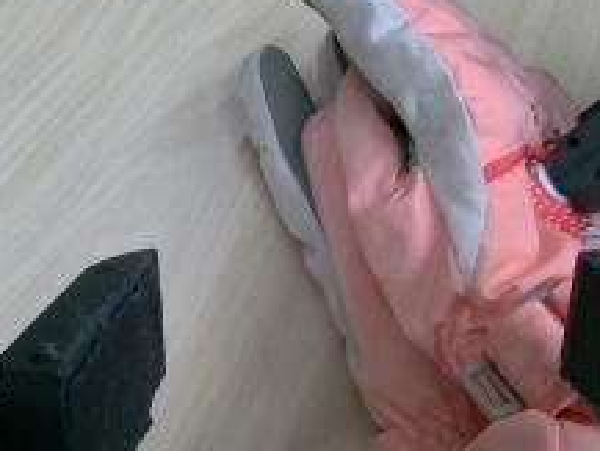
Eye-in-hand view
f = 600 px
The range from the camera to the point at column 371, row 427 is nineteen centimetres.
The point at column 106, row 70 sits twenty-four centimetres from the camera.
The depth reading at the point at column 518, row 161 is sixteen centimetres.
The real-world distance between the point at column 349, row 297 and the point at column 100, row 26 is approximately sixteen centimetres.
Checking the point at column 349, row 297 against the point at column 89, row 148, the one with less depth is the point at column 349, row 297.
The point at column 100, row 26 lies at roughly twenty-five centimetres from the camera.
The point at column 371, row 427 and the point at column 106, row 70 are seventeen centimetres apart.
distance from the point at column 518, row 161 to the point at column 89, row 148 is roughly fifteen centimetres
